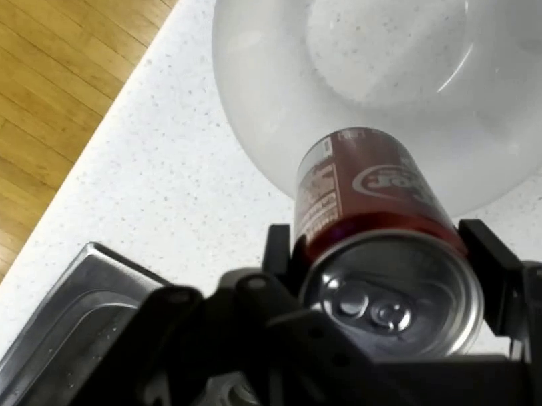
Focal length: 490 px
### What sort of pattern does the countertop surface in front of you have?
It's covered in small grey speckles on a white background.

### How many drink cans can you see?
Just one

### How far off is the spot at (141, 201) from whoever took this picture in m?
Around 0.404 metres.

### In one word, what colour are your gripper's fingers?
Black

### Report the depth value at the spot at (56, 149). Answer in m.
Around 1.351 metres.

